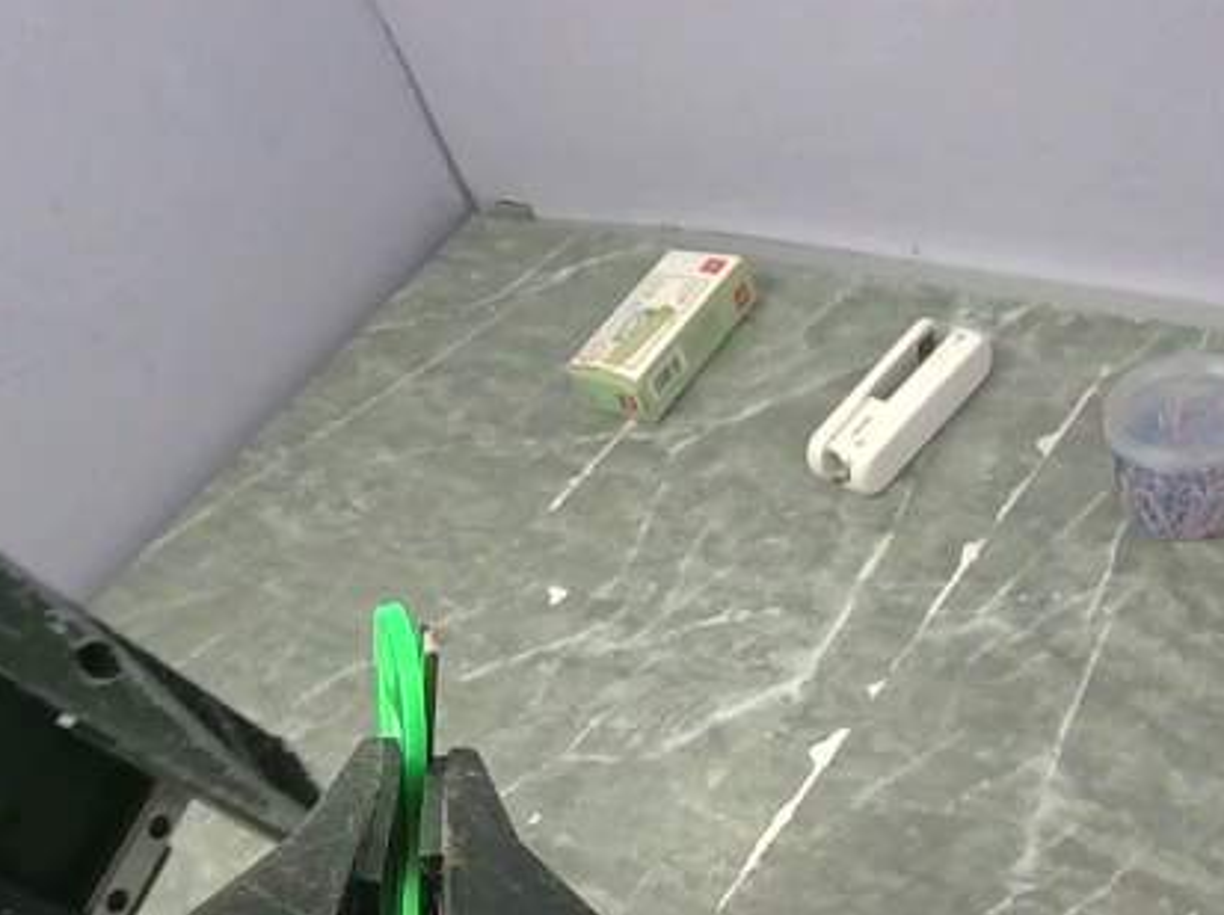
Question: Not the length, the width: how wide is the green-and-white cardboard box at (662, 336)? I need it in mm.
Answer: 59 mm

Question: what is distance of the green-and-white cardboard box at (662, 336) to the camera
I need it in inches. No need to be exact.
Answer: 26 in

